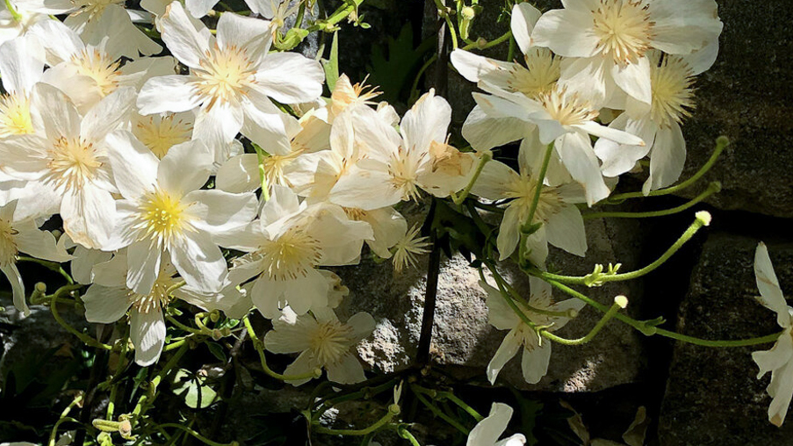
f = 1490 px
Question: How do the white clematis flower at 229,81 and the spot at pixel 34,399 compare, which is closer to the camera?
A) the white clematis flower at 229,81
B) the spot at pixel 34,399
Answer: A) the white clematis flower at 229,81

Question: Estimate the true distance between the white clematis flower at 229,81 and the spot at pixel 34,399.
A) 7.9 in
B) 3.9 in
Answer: A) 7.9 in

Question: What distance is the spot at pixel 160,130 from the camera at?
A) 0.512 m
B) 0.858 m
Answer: A) 0.512 m

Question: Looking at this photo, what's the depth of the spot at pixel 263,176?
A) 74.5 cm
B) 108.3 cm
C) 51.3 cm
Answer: C) 51.3 cm

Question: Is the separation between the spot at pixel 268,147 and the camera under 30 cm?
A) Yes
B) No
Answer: B) No

